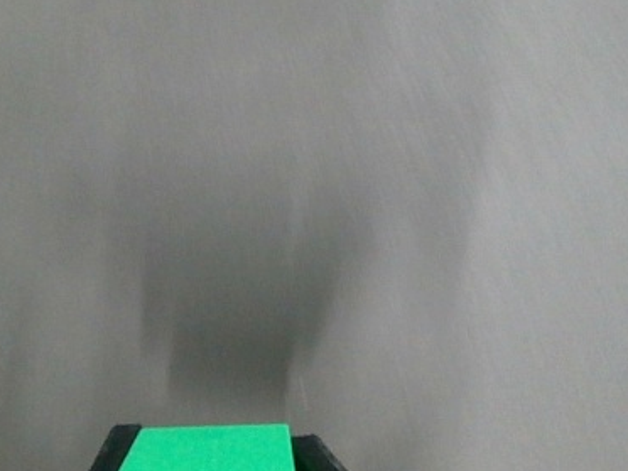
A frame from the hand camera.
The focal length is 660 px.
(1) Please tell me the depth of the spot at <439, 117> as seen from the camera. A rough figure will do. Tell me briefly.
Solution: It's about 181 mm away.
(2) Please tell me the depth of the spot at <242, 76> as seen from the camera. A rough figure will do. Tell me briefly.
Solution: It's about 183 mm away.
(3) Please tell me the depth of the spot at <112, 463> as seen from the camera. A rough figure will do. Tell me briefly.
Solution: It's about 135 mm away.
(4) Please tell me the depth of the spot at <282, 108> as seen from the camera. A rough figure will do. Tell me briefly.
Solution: It's about 183 mm away.
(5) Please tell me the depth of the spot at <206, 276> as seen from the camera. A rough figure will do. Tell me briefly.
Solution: It's about 185 mm away.
